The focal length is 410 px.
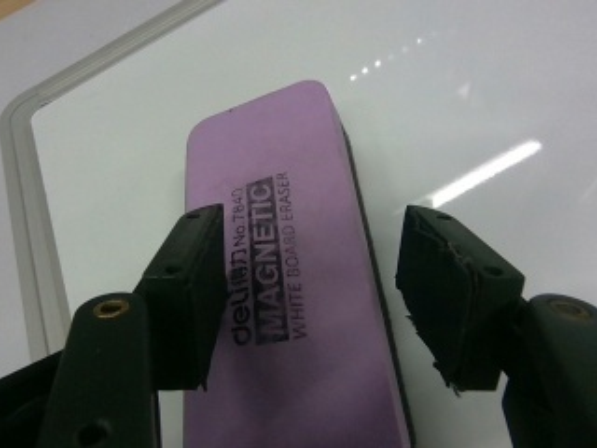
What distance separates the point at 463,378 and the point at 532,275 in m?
0.063

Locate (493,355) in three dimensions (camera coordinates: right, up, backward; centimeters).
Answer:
(3.4, -2.3, -7.3)

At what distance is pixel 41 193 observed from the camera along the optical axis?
17.5cm

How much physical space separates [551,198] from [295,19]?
133mm

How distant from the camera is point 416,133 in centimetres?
15.0

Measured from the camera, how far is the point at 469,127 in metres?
0.147

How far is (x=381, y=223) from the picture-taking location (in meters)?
0.138

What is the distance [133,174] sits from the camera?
0.169 meters

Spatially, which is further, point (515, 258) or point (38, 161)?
point (38, 161)

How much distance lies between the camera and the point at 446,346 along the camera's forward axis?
0.077 meters

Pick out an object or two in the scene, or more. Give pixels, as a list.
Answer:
- eraser [291, 280]

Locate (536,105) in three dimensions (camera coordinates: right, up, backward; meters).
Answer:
(0.083, 0.041, -0.146)

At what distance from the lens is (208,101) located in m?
0.178

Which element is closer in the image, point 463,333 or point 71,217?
point 463,333

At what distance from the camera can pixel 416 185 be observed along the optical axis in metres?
0.141

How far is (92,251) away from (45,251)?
0.024m

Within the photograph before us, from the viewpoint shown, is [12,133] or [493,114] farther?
[12,133]

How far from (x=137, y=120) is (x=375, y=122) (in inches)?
4.25
